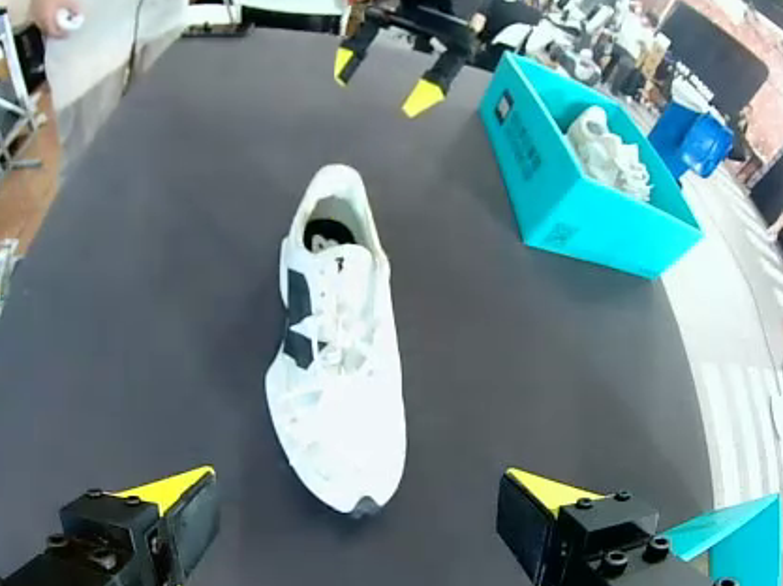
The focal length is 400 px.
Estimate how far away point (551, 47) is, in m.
3.177
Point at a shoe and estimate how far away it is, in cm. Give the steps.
Location: (338, 346)
Edge pixels: (280, 345), (396, 336)
Size in pixels = √((396 − 280)² + (345 − 336)²) = 116 px
True size ≈ 9.2 cm
Distance from the camera = focal length × true size ÷ size in pixels = 400 × 9.2 ÷ 116 = 31.7 cm
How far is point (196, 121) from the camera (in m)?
0.494
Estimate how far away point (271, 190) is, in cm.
45.4
